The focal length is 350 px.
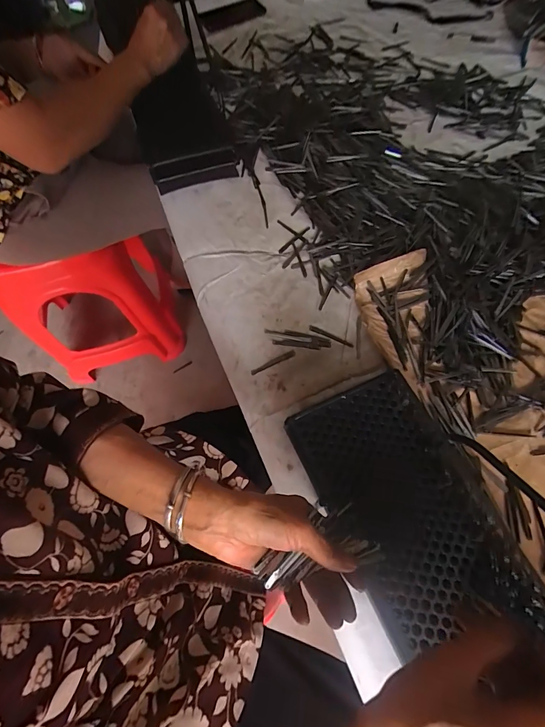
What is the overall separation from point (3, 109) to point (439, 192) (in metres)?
0.649

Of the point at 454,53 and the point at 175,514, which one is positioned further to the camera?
the point at 454,53

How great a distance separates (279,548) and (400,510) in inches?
5.35

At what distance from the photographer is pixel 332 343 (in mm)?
508

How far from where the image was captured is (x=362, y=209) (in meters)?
0.585

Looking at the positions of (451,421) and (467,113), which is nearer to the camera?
(451,421)

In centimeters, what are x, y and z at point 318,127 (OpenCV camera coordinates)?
(8.8, -44.8, 67.3)

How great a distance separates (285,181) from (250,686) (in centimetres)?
74.4

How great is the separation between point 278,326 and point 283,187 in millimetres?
284

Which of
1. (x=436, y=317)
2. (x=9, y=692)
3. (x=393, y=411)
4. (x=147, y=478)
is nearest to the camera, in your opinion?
(x=9, y=692)

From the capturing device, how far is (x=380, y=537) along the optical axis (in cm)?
34.0

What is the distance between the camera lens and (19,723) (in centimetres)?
22.0

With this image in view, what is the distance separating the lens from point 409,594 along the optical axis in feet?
1.056

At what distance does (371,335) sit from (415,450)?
18.1 cm

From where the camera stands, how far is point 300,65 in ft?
2.710

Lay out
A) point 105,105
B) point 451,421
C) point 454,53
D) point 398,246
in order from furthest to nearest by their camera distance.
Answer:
1. point 454,53
2. point 105,105
3. point 398,246
4. point 451,421

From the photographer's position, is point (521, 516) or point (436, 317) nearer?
point (521, 516)

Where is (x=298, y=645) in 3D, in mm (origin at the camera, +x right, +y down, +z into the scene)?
(35, 375, 471)

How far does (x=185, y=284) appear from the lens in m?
1.225

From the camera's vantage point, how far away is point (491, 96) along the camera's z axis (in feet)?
2.218

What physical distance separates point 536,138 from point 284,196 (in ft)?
1.525

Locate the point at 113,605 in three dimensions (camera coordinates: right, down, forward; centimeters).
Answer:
(-12.9, 19.7, 28.8)

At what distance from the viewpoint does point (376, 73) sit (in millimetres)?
770
